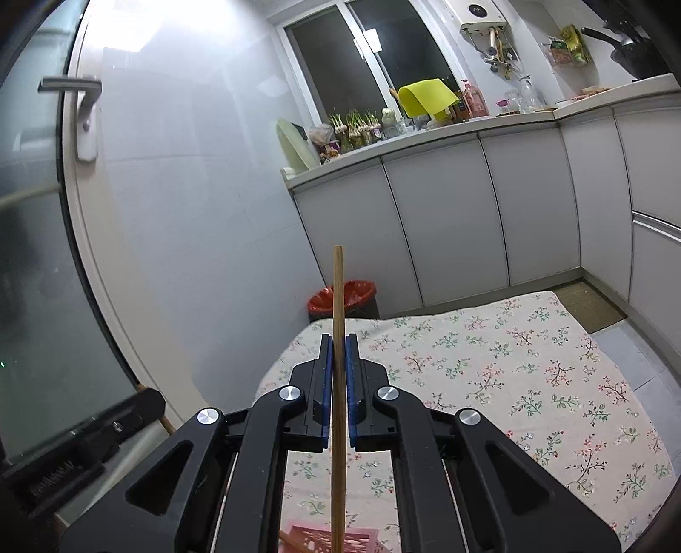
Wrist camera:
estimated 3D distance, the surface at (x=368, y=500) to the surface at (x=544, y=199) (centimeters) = 112.8
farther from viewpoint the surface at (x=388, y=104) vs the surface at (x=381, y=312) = surface at (x=388, y=104)
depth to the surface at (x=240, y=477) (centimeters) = 4.2
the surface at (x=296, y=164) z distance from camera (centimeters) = 111.1
